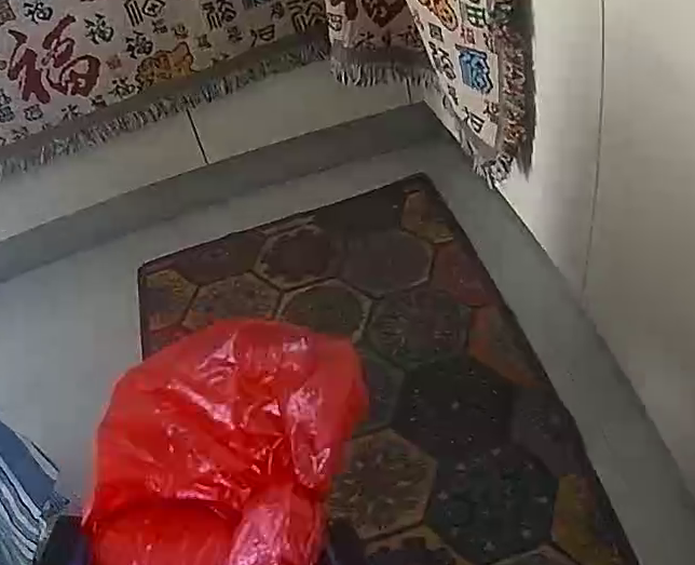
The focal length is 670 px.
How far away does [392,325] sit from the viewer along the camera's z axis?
32.80 inches

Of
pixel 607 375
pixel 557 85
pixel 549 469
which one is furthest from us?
pixel 607 375

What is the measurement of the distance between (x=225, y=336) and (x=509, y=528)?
0.583m

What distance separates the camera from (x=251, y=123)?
37.21 inches

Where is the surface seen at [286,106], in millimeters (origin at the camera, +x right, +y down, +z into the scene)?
(-81, -256, 944)

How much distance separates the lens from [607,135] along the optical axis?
0.530 metres

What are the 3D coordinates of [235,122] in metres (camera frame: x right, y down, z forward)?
(-0.154, -0.233, 0.936)

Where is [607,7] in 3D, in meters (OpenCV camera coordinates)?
(0.208, -0.211, 0.456)

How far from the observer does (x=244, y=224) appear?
1.021 metres

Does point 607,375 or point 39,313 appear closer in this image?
point 607,375

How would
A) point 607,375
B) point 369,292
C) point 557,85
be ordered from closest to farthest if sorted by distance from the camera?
point 557,85, point 607,375, point 369,292

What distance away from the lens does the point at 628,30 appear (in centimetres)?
44.0

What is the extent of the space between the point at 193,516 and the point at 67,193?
922 millimetres

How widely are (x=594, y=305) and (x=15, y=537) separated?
604 mm

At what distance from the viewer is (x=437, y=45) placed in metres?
0.692

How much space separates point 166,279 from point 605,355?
0.619m

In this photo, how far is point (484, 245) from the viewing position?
36.00 inches

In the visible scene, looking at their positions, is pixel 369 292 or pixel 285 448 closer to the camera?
pixel 285 448

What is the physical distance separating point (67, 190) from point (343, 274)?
42.2 cm

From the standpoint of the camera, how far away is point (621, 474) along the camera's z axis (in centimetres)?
64.3

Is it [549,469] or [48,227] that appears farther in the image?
[48,227]

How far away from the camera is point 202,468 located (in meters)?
0.105

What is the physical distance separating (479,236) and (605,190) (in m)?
0.372
